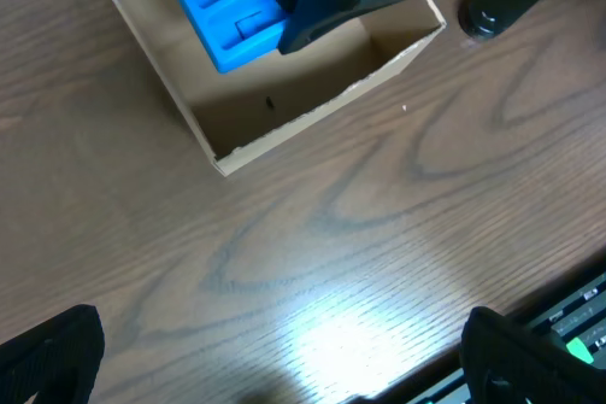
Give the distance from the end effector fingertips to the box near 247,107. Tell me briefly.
My estimate: 29.1 cm.
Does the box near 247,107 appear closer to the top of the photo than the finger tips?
Yes.
